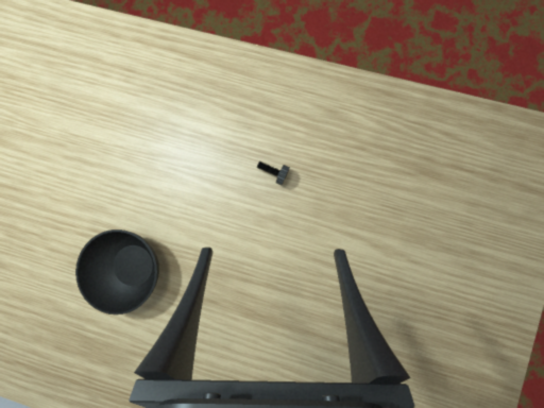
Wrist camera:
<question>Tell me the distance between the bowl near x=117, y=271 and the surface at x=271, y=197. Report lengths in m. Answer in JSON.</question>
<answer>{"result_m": 0.258}</answer>
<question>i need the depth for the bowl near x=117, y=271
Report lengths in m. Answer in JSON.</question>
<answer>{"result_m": 0.350}</answer>
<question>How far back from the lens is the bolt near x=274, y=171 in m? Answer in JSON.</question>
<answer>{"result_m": 0.328}</answer>
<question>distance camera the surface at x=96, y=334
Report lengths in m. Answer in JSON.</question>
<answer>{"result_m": 0.353}</answer>
